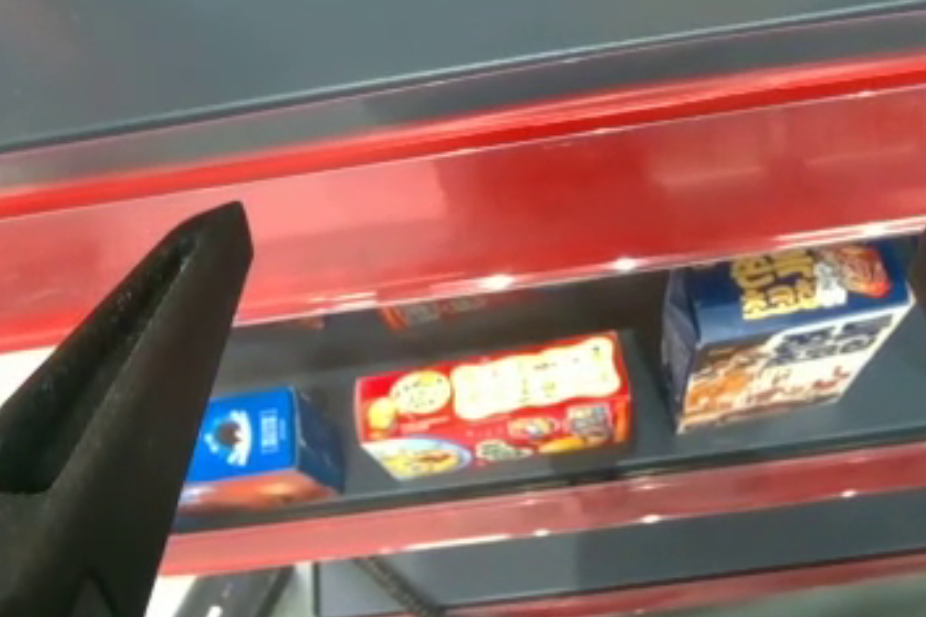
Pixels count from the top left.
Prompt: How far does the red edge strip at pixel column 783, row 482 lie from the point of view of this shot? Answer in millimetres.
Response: 521 mm.

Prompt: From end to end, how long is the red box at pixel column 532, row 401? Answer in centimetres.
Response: 14.5 cm.

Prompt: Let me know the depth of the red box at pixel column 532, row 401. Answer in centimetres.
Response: 44.7 cm.

